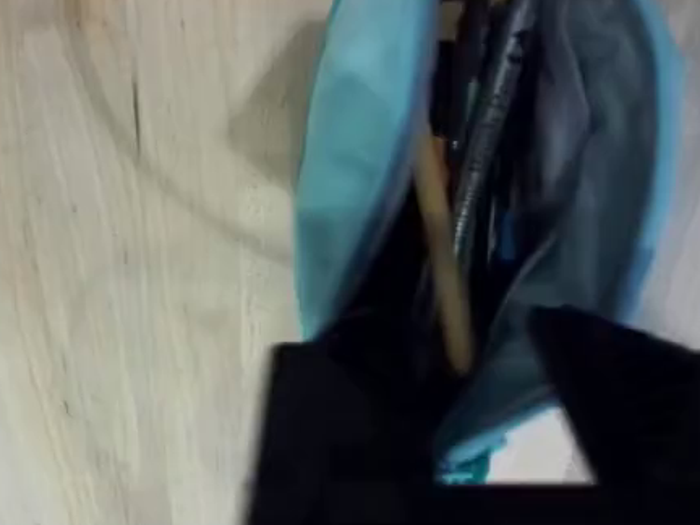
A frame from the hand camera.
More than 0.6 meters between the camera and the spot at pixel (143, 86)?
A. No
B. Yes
A.
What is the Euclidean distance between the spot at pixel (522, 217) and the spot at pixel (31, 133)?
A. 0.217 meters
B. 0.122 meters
A.
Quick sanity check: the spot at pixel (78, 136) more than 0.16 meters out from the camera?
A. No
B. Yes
B.
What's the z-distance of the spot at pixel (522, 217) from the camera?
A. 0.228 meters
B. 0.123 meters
A.
